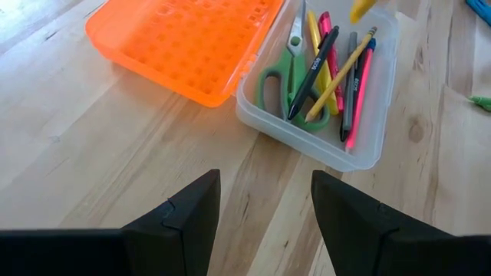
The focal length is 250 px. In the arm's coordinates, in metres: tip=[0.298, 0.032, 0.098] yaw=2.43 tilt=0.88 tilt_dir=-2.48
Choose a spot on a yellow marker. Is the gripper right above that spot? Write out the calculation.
Yellow marker: at (323, 81)
Where the gripper would land: (231, 224)
Error right in the picture ≈ 0.089 m
Error up in the picture ≈ 0.144 m
Picture right, in the arm's axes = (cos(yaw), sin(yaw)) = (cos(2.43), sin(2.43)) = (-0.757, 0.653)
Picture up, in the arm's axes = (-sin(yaw), cos(yaw)) = (-0.653, -0.757)
Move = error right · picture right + error up · picture up = 0.089 · (-0.757, 0.653) + 0.144 · (-0.653, -0.757) = (-0.161, -0.051) m
New position = tip + move = (0.298, 0.032) + (-0.161, -0.051) = (0.137, -0.019) m
Length of the move = √((-0.161)² + (-0.051)²) = 0.169 m
Lined up (within 0.02 m)? 0.169 ≥ 0.02, so no
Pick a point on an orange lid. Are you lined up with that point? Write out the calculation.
Orange lid: at (186, 42)
Where the gripper would land: (231, 224)
Error right in the picture ≈ -0.055 m
Error up in the picture ≈ 0.172 m
Picture right, in the arm's axes = (cos(yaw), sin(yaw)) = (cos(2.43), sin(2.43)) = (-0.757, 0.653)
Picture up, in the arm's axes = (-sin(yaw), cos(yaw)) = (-0.653, -0.757)
Move = error right · picture right + error up · picture up = -0.055 · (-0.757, 0.653) + 0.172 · (-0.653, -0.757) = (-0.071, -0.166) m
New position = tip + move = (0.298, 0.032) + (-0.071, -0.166) = (0.227, -0.134) m
Length of the move = √((-0.071)² + (-0.166)²) = 0.181 m
Lined up (within 0.02 m)? 0.181 ≥ 0.02, so no
